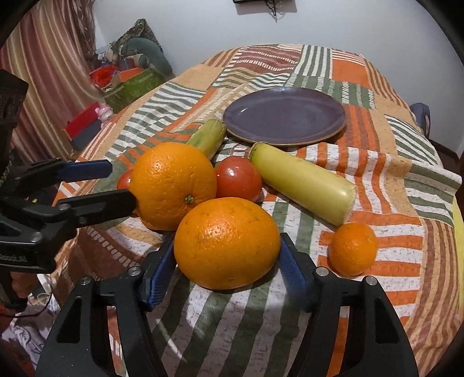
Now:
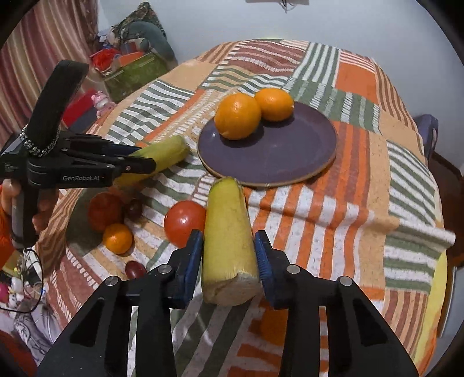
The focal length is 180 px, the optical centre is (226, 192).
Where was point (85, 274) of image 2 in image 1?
[110, 247]
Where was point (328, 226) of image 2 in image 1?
[356, 173]
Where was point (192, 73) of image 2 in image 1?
[201, 75]
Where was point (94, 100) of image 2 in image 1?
[98, 113]
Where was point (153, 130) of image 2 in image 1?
[171, 123]
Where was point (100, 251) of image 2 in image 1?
[126, 225]
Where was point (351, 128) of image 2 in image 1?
[353, 107]
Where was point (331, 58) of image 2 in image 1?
[325, 57]
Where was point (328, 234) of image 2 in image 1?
[357, 180]
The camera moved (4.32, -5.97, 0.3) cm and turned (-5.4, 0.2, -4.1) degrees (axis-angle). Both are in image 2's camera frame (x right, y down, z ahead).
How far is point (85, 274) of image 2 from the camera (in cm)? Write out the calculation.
Same point in image 1: (110, 247)
Lens distortion: too large to triangulate
Estimated depth ≈ 13.8 cm
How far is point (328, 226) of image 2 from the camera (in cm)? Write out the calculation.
Same point in image 1: (356, 173)
Lens distortion: too large to triangulate
Estimated depth ≈ 15.4 cm
